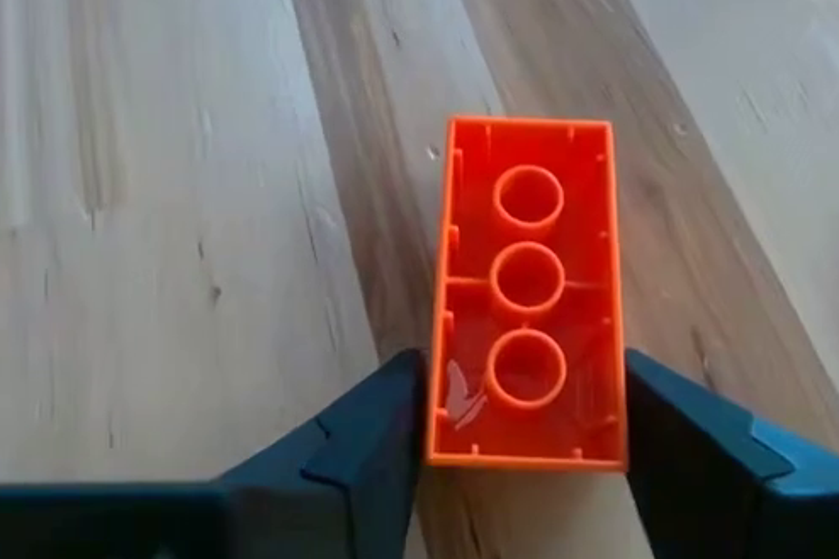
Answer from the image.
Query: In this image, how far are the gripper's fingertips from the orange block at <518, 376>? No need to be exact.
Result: Approx. 0.01 meters.
